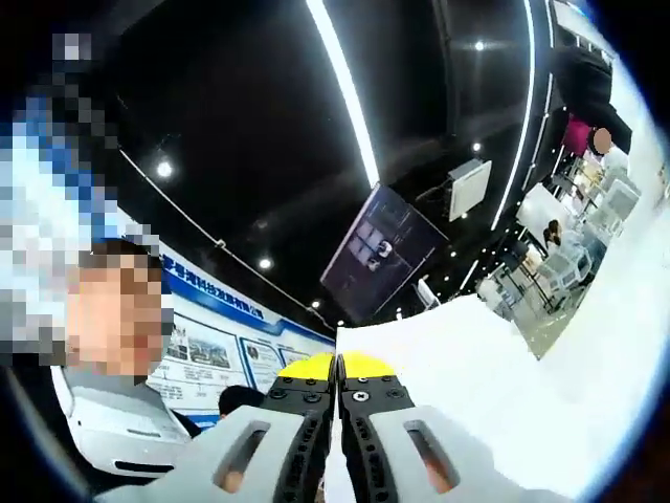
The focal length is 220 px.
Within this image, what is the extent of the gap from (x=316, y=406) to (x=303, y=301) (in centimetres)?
411.8

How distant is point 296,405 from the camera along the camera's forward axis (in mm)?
62

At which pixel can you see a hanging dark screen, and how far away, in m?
(382,252), 0.869 m

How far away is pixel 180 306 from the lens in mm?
1442

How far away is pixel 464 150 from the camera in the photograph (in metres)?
2.69

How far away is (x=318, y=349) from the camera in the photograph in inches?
157.72

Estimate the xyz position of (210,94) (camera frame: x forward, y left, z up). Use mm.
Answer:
(1296, 1077, 1380)

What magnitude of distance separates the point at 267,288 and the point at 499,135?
474.6 centimetres

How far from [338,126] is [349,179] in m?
0.70

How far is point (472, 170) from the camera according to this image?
262.7 centimetres

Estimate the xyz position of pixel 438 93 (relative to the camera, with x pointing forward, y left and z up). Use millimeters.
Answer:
(1889, -1217, 1912)

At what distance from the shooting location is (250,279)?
2968mm

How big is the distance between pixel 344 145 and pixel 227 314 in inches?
86.66

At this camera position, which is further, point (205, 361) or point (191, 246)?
point (191, 246)

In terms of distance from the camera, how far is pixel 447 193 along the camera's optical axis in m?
2.92

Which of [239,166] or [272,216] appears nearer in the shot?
[239,166]

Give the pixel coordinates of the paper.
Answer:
(492, 388)

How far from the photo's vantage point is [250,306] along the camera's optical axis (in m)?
2.64

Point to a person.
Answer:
(115, 346)

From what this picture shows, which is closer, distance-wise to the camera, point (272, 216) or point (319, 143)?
point (319, 143)
